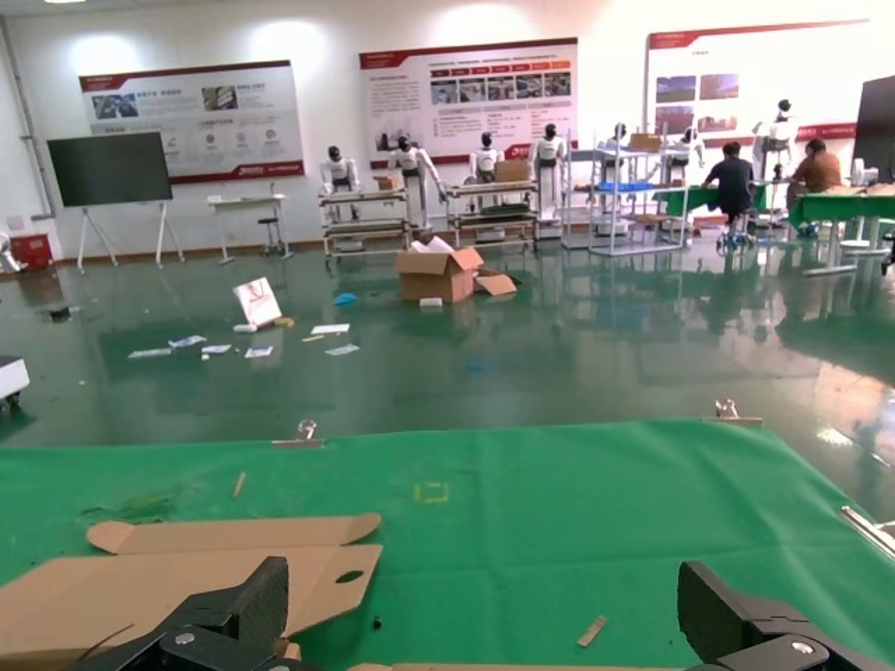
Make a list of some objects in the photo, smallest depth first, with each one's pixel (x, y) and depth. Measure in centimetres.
- open brown cardboard box: [60, 610], 43.9 cm
- metal binder clip: [305, 429], 80.5 cm
- small cardboard scrap: [256, 298], 385.3 cm
- open brown cardboard box: [449, 277], 415.8 cm
- metal rack cart: [334, 231], 627.6 cm
- humanoid robot: [774, 144], 632.0 cm
- red box: [34, 250], 643.7 cm
- metal rack cart: [519, 215], 644.2 cm
- black television screen: [118, 168], 651.0 cm
- humanoid robot: [548, 154], 658.5 cm
- white wall poster: [234, 122], 660.7 cm
- humanoid robot: [414, 162], 665.0 cm
- humanoid robot: [339, 174], 671.0 cm

